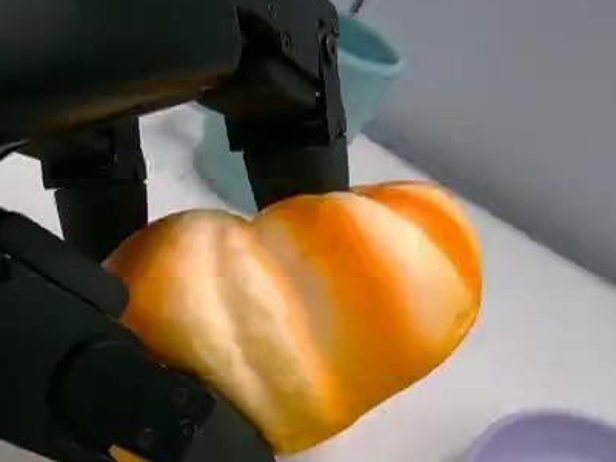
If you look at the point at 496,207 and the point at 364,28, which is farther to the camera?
the point at 496,207

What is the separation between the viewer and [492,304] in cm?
38.4

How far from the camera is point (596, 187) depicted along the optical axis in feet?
1.545

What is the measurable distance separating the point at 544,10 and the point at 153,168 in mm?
293

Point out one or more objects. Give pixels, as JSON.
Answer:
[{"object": "bread", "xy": [319, 305]}]

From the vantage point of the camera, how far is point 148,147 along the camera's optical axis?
1.133ft

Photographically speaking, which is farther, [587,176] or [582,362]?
[587,176]

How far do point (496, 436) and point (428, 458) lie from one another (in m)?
0.028

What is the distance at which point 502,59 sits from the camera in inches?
17.88

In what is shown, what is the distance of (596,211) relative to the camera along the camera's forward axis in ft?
1.569

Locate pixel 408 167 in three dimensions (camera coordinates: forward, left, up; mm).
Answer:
(500, -80, 52)

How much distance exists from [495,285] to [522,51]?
0.567ft

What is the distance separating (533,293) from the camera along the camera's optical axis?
422mm

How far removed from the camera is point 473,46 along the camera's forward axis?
45.6cm

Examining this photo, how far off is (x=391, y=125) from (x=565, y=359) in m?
0.223

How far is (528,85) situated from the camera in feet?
1.497

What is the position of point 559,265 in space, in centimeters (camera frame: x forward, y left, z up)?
(48.4, -19.2, -2.7)
